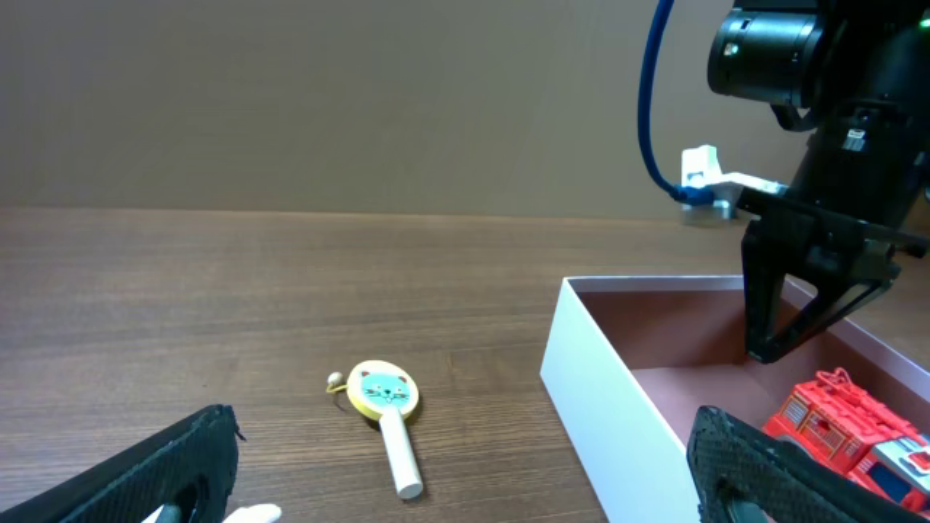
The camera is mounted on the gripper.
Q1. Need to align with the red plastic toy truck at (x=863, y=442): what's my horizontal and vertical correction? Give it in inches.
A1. 8.7 in right, then 5.2 in down

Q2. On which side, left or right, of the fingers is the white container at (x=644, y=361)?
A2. Right

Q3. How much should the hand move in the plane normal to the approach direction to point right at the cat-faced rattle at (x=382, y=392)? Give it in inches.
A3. 2.2 in left, then 5.6 in down

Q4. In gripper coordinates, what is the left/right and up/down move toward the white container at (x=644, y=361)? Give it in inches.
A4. 5.7 in right, then 6.6 in down

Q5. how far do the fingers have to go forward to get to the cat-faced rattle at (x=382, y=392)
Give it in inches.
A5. About 6.8 in

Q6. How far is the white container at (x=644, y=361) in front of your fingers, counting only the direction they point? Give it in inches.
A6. About 9.4 in

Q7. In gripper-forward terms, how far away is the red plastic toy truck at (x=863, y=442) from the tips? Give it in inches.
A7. About 4.7 in

